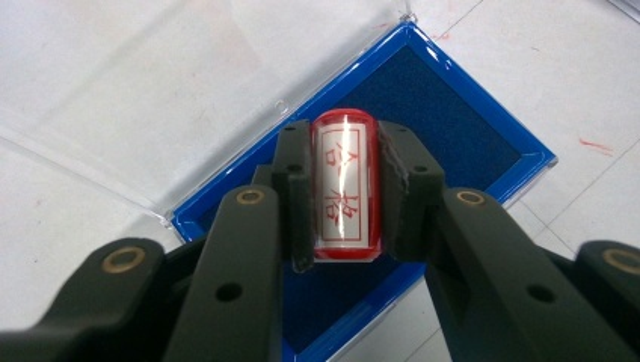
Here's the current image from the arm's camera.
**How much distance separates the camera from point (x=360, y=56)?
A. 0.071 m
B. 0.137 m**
B.

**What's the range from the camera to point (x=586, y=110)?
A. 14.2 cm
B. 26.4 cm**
A.

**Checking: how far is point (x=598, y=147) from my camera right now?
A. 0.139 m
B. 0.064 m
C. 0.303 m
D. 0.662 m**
A.

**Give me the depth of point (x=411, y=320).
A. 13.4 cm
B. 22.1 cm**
A.

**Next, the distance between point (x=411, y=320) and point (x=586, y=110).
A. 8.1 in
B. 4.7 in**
B.

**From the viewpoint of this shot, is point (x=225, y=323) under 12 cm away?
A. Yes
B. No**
A.

